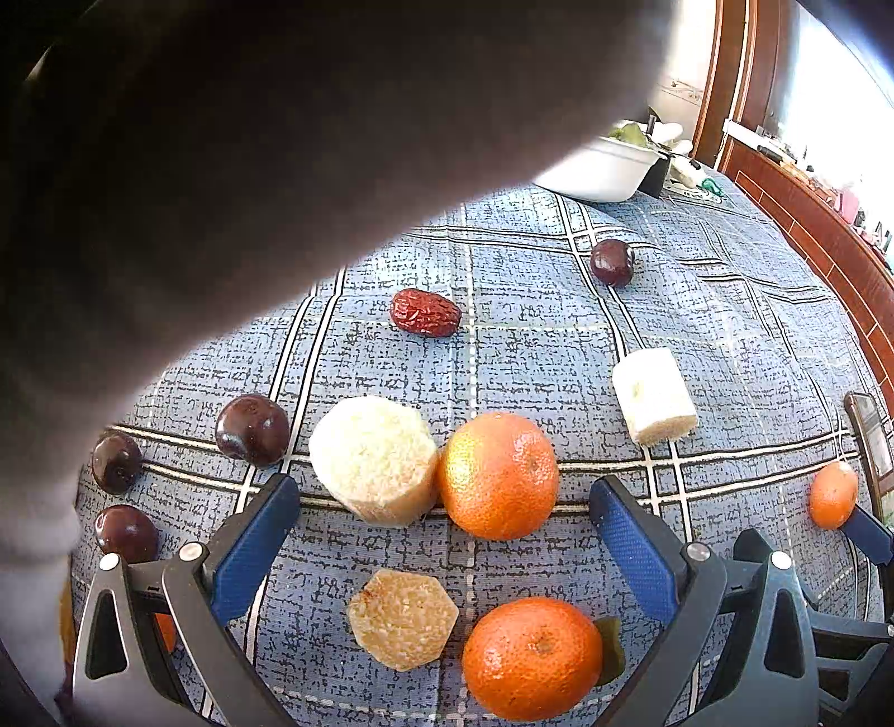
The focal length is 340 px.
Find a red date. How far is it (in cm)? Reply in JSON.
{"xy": [417, 311], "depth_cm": 14.4}
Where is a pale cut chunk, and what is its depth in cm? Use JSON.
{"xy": [402, 617], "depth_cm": 7.4}
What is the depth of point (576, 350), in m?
0.149
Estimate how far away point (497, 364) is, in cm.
14.5
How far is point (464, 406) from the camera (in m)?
0.131
